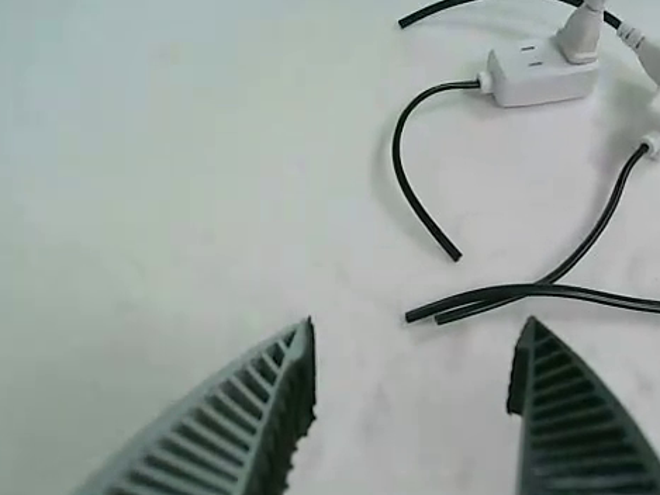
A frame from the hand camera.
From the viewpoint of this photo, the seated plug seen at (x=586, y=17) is 283 mm away.
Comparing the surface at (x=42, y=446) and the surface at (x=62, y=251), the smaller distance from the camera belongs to the surface at (x=42, y=446).
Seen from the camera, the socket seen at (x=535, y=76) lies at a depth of 296 mm.
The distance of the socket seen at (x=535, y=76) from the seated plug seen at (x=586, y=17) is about 33 mm.
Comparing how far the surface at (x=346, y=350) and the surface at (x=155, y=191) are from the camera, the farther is the surface at (x=155, y=191).
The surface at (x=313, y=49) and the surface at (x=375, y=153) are 86 mm apart.
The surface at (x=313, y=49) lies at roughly 351 mm from the camera.
